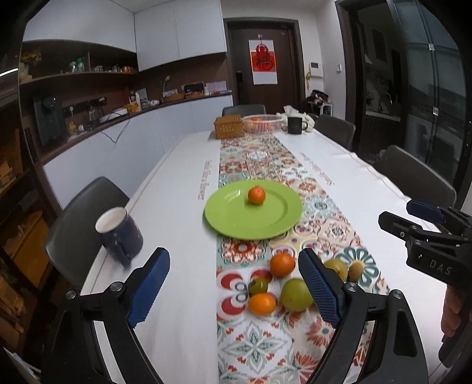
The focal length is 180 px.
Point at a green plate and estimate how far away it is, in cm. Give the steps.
Pixel: (230, 214)
Opposite edges: (204, 209), (301, 209)
Size in pixels = 301 - 204 = 97 px
Real size ≈ 21.3 cm
Depth = focal length × real size / size in pixels = 180 × 21.3 / 97 = 39.5 cm
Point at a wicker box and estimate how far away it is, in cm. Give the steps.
Pixel: (228, 127)
Opposite edges: (214, 128), (243, 125)
Size in pixels = √((243 - 214)² + (128 - 125)²) = 29 px
Real size ≈ 15.5 cm
Depth = focal length × real size / size in pixels = 180 × 15.5 / 29 = 96.2 cm
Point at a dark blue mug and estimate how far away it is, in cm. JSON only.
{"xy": [121, 237], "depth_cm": 29.0}
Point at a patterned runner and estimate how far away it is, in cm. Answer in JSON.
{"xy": [280, 347], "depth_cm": 17.2}
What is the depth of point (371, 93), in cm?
174.8
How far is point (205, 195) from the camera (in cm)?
49.4
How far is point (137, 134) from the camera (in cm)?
136.2
